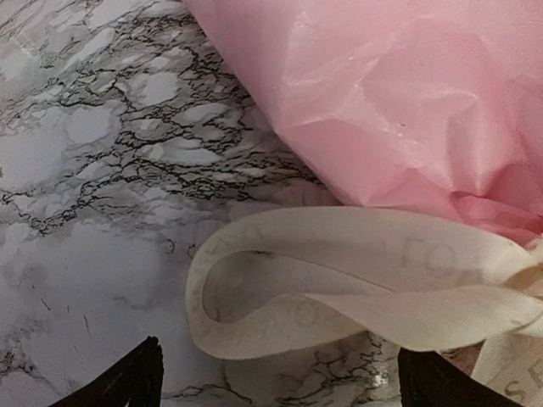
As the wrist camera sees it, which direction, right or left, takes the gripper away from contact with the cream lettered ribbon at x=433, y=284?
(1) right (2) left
2
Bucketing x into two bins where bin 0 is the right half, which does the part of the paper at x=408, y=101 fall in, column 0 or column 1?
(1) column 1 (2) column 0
2
